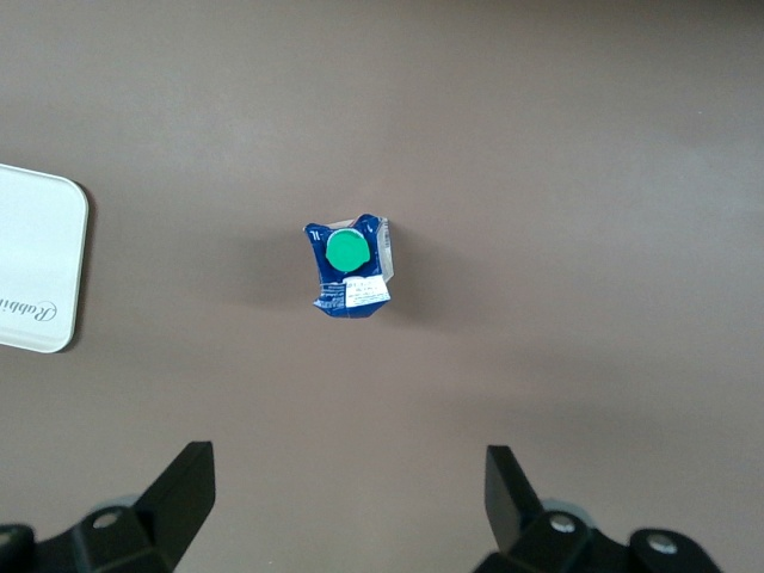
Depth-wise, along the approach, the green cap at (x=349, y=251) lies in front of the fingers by 20 centimetres.
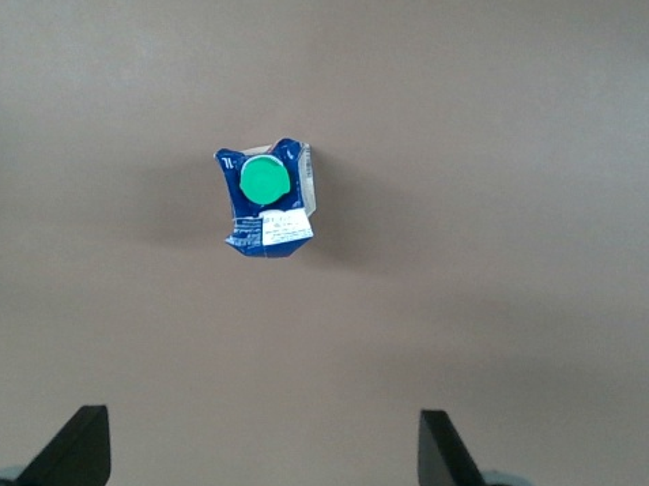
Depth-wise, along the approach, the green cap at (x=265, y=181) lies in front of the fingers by 20 centimetres.
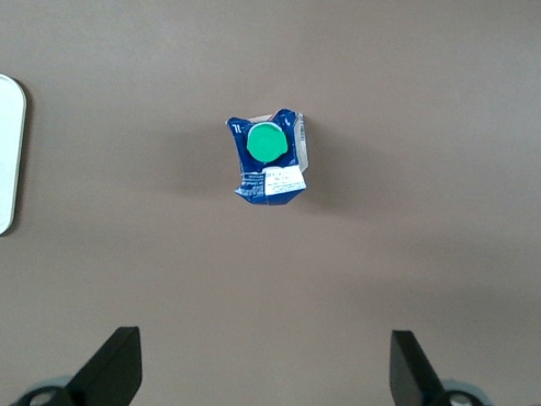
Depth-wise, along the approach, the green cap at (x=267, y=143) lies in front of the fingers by 20 centimetres.
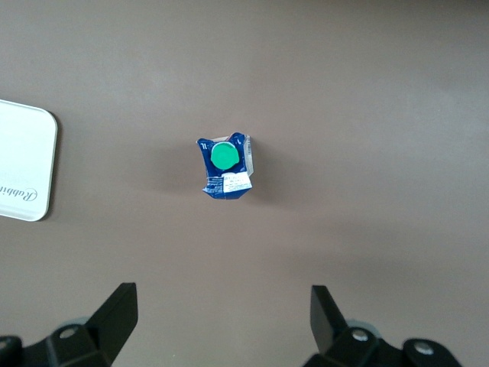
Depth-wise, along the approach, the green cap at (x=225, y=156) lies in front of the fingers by 20 centimetres.
